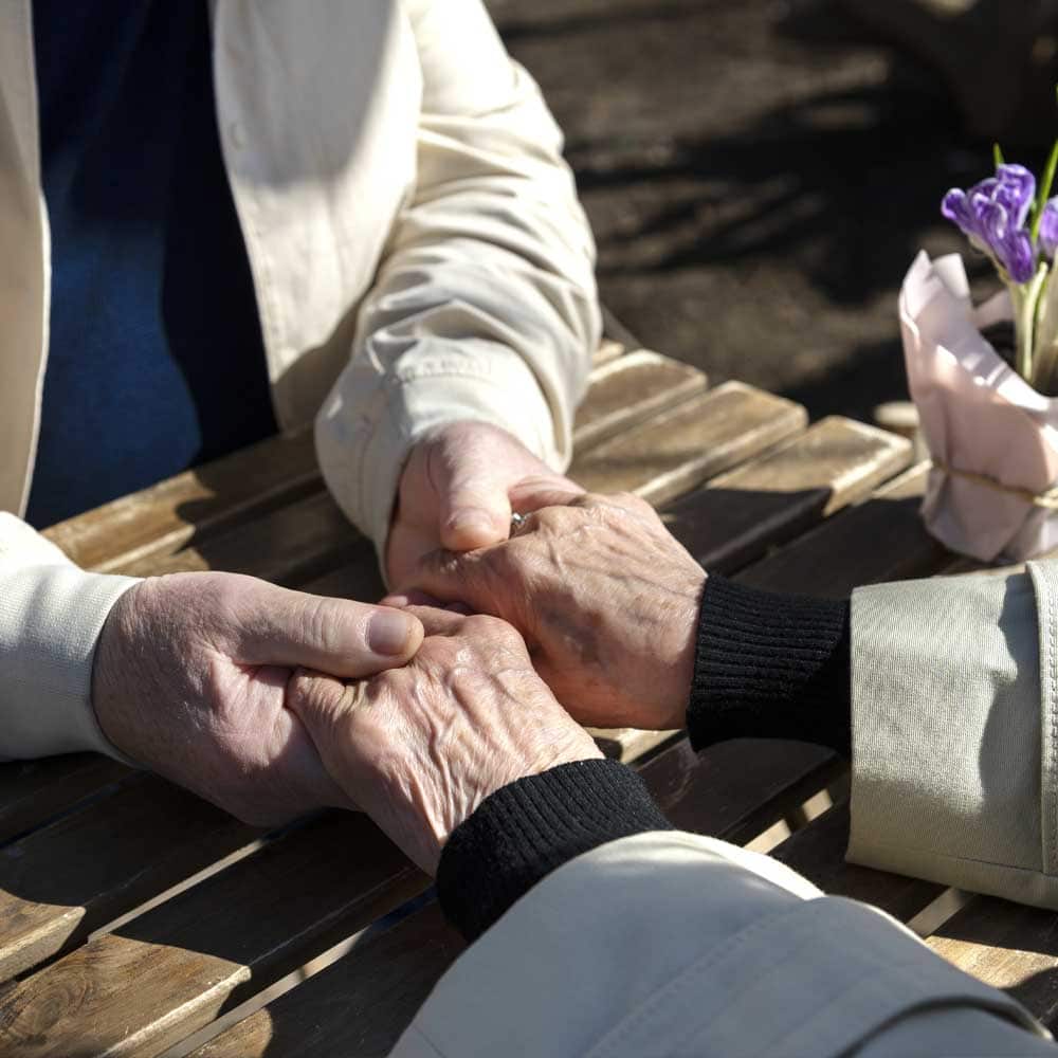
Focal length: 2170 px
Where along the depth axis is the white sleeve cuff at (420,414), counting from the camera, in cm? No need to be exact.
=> ~107 centimeters
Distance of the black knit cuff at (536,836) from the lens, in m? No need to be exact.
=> ~0.86 meters
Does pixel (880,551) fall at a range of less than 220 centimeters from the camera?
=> yes
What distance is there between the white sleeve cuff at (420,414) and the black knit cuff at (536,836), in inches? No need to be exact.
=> ~11 inches
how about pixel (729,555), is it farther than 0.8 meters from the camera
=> yes
